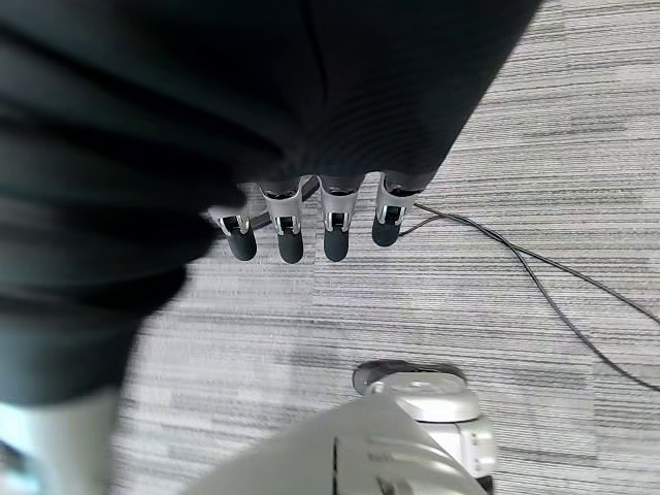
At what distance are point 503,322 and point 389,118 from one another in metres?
0.60

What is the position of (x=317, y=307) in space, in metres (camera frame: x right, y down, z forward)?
(0.005, 0.087, 0.635)

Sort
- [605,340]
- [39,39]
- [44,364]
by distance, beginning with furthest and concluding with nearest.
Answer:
[605,340] > [44,364] > [39,39]

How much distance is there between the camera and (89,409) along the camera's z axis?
126mm

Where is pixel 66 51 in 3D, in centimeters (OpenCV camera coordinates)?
(-3.1, -2.7, 4.1)

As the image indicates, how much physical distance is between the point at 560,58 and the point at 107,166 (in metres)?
0.81

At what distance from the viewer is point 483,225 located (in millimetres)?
593

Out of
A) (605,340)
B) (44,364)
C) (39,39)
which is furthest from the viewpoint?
(605,340)

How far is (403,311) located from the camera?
0.60 m

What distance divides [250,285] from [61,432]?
21.47 inches

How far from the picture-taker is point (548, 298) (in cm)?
56.1

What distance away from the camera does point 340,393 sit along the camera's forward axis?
61.2 centimetres

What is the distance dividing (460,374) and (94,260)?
62.3 centimetres

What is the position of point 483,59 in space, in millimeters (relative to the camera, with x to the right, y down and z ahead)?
(34, -41, 65)

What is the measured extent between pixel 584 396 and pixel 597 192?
13.64 inches

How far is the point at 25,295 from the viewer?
8.3 cm

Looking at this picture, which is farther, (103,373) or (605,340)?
(605,340)

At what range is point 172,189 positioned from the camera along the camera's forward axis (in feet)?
0.21

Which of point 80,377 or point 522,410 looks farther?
point 522,410

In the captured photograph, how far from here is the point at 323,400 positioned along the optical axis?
61.7 centimetres

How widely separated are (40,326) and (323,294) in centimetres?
55.6

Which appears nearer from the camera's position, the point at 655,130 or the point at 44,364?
the point at 44,364

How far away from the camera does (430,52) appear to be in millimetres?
59
